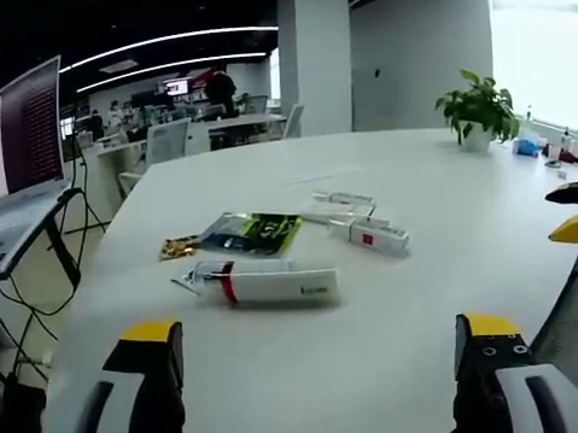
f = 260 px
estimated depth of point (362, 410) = 15 centimetres.
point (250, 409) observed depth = 17 centimetres.
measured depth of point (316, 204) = 47 centimetres.
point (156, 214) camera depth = 54 centimetres.
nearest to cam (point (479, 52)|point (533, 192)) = Point (533, 192).
